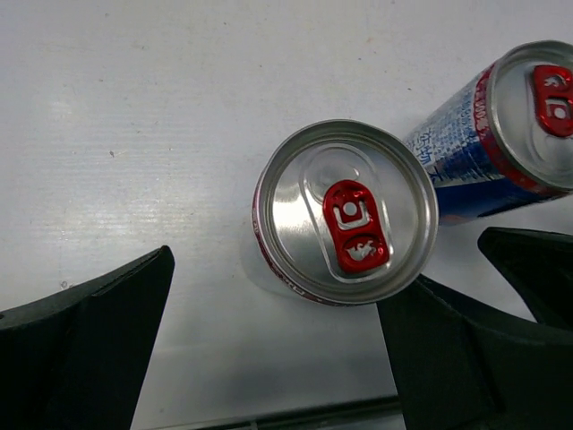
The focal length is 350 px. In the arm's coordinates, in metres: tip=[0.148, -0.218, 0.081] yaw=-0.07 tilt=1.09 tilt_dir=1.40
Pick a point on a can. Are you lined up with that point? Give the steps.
Can: at (345, 205)
Where the gripper would land if it went straight down: (271, 258)
Error right in the image ≈ 0.011 m
Error up in the image ≈ 0.011 m
Image right, in the arm's axes = (cos(yaw), sin(yaw)) = (cos(-0.07), sin(-0.07)) = (0.998, -0.070)
Image up, in the arm's axes = (-sin(yaw), cos(yaw)) = (0.070, 0.998)
Move = error right × image right + error up × image up = 0.011 × (0.998, -0.070) + 0.011 × (0.070, 0.998) = (0.012, 0.010) m
Goal = tip + move = (0.148, -0.218) + (0.012, 0.010) = (0.160, -0.208) m
Length of the move = √(0.012² + 0.010²) = 0.016 m
Lined up (within 0.02 m)? 0.016 < 0.02, so yes
